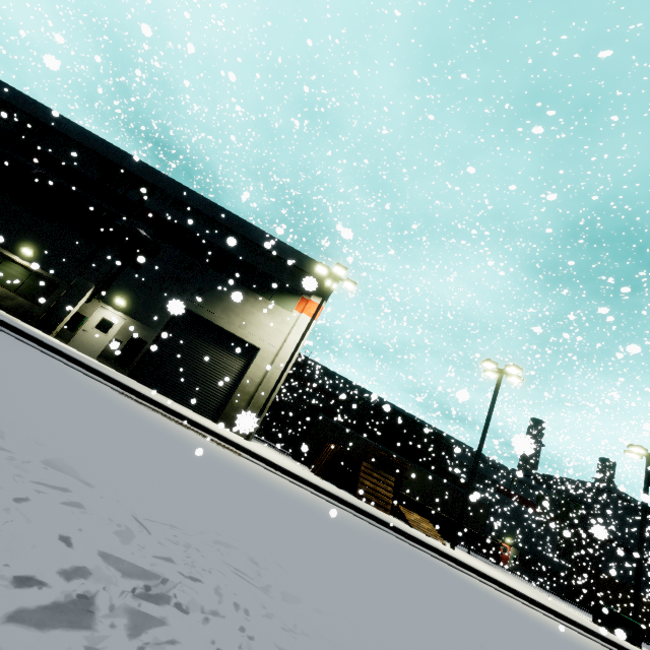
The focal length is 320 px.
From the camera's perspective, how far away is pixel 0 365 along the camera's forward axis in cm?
514

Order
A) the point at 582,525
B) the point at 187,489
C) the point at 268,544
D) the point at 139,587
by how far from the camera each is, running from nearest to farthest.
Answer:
the point at 139,587 → the point at 268,544 → the point at 187,489 → the point at 582,525

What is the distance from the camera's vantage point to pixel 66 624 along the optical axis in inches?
49.8

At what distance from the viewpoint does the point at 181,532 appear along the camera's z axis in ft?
8.43

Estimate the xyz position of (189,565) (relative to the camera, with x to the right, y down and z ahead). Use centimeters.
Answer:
(-90, 159, 215)

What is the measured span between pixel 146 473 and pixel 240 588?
6.34 ft

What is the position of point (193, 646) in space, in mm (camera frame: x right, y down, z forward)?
(-599, 1464, 1480)

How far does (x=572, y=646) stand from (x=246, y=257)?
19594 millimetres

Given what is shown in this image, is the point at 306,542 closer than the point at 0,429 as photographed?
No

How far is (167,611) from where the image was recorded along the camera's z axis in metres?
1.60

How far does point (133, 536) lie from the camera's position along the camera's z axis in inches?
83.9

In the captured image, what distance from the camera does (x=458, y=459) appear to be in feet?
137

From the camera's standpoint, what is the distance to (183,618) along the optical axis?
5.31 feet

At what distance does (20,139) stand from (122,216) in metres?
8.16

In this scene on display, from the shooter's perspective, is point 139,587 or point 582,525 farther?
point 582,525

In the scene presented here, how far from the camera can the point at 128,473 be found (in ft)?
10.7

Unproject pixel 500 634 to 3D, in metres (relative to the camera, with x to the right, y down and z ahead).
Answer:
(2.63, 4.64, 4.88)

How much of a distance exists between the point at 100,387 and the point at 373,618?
29.1ft

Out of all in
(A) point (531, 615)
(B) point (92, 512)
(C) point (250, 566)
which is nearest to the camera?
(B) point (92, 512)

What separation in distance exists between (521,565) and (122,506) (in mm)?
53441

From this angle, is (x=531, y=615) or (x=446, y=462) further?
(x=446, y=462)

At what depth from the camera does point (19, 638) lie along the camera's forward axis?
1114mm

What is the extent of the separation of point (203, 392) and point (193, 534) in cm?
1553
